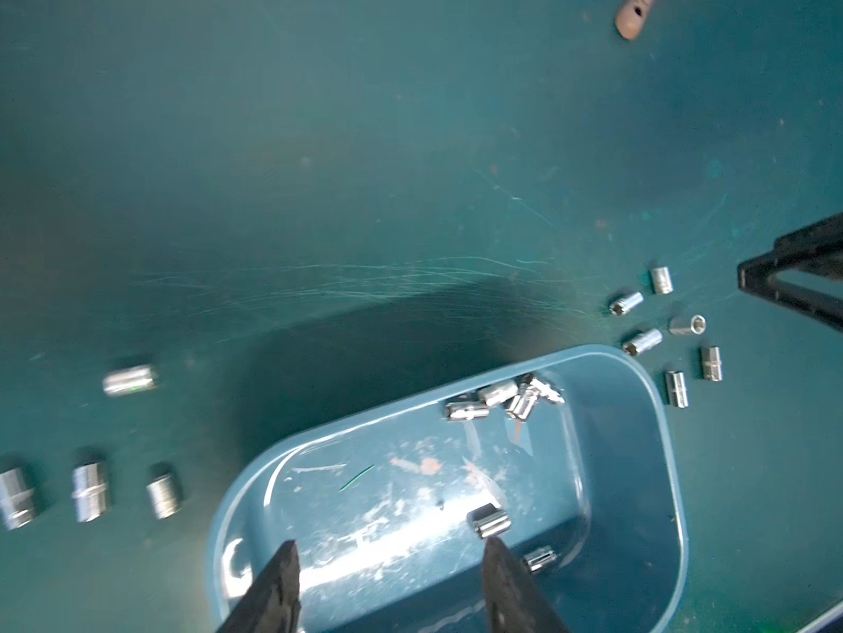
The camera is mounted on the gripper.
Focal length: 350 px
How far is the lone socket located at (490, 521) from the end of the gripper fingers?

17.2 cm

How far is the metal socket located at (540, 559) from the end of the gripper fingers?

20.4 cm

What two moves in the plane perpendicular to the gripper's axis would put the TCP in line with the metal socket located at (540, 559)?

10.2 cm to the right and 15.3 cm down

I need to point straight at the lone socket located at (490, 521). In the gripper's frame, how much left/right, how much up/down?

6.6 cm to the right and 12.6 cm down

